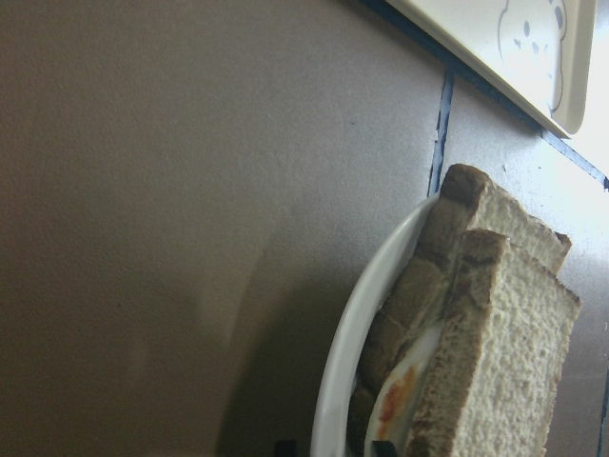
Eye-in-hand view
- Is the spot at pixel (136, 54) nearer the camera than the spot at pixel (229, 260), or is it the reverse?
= spot at pixel (136, 54)
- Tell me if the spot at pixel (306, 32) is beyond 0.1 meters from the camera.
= Yes.
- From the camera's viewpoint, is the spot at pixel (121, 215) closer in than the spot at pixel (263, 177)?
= Yes.
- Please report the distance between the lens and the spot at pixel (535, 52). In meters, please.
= 0.310
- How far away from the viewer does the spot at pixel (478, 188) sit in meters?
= 0.171
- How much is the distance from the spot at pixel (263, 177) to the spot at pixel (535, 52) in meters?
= 0.253
